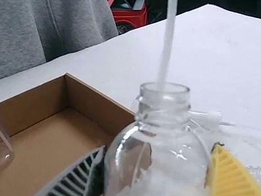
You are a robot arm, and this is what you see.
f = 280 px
In this picture, how far from the camera is pixel (41, 107)?
1: 39.1 centimeters
2: 81.9 centimeters
1
please estimate depth for pixel (79, 46)
1: 118.6 centimeters
2: 61.8 centimeters
2
Is pixel (247, 111) further back in the scene than pixel (258, 157)?
1: Yes
2: No
1
How much larger is the depth of pixel (79, 5) than that of pixel (240, 112)?
1: 91.6 centimeters
2: 43.0 centimeters
3: 20.2 centimeters
3
What is the true 3D distance from pixel (79, 46) to pixel (76, 90)?
1: 85.2 centimeters
2: 46.3 centimeters
3: 13.7 centimeters
4: 25.2 centimeters
4
